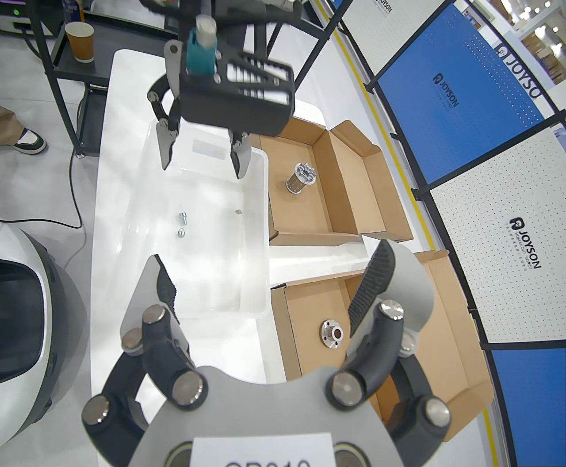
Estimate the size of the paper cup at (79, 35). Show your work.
Physical span ≈ 11.8 cm
Edges: (79, 21), (79, 61)
Span in the image = 61 - 21 = 40 px
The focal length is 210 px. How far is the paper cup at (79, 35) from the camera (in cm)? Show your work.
Depth = focal length × physical span / span in the image = 210 × 11.8 / 40 = 62.0 cm
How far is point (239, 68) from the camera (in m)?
0.108
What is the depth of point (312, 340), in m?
0.406
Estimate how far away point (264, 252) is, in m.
0.346
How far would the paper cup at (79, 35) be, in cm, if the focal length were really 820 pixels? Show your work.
Depth = focal length × physical span / span in the image = 820 × 11.8 / 40 = 241.9 cm
